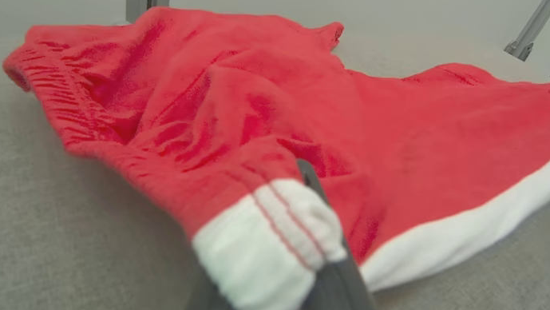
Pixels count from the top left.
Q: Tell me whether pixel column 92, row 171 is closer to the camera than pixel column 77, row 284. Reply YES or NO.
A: NO
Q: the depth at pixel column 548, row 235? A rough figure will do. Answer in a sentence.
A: Seen from the camera, pixel column 548, row 235 lies at a depth of 9 in.
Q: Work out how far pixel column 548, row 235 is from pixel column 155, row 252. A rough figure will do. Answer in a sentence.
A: Pixel column 548, row 235 and pixel column 155, row 252 sit about 9 in from each other.
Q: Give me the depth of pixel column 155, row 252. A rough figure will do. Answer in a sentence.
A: The distance from the camera to pixel column 155, row 252 is 6 in.
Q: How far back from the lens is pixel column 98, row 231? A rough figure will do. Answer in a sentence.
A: From the viewpoint of this photo, pixel column 98, row 231 is 6 in away.
